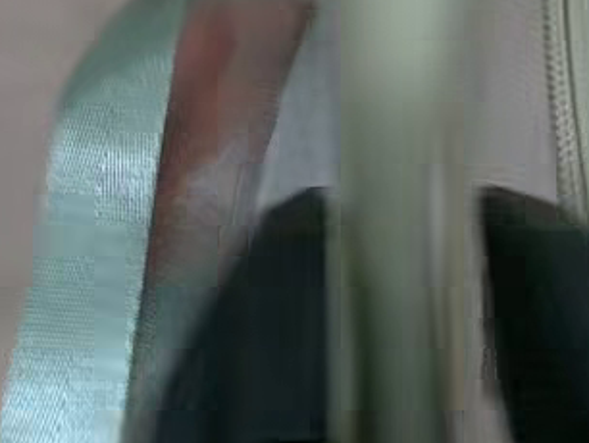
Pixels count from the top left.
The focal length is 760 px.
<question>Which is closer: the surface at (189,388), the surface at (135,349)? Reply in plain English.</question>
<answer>The surface at (189,388) is the nearer one.</answer>
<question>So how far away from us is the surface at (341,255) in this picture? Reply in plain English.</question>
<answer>Maybe 0.087 meters.</answer>
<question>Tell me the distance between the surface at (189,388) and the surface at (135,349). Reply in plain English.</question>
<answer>It comes to 0.037 meters.</answer>
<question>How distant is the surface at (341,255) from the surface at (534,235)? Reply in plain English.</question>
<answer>My estimate is 0.021 meters.</answer>
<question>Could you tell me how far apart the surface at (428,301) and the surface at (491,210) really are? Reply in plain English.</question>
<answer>0.012 meters or so.</answer>
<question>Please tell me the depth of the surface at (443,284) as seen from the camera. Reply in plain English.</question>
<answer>About 0.085 meters.</answer>
